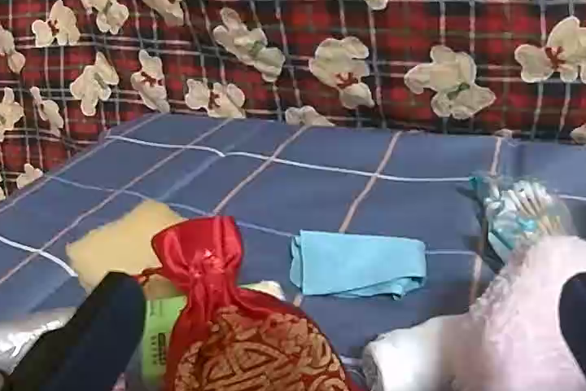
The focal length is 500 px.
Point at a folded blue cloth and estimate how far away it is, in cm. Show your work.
Location: (356, 264)
Edge pixels: (291, 263), (427, 268)
Size in pixels = sqrt((427 - 291)^2 + (268 - 263)^2) = 136 px
Actual size: about 7.7 cm
Depth = focal length * actual size / size in pixels = 500 * 7.7 / 136 = 28.3 cm
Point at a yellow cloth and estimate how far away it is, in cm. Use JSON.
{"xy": [115, 242], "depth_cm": 23.7}
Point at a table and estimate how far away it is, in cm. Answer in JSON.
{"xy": [347, 156], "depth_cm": 42.2}
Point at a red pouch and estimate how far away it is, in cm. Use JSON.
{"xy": [260, 384], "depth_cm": 15.3}
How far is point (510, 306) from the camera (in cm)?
16.1
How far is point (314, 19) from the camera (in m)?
0.430
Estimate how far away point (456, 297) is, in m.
0.248
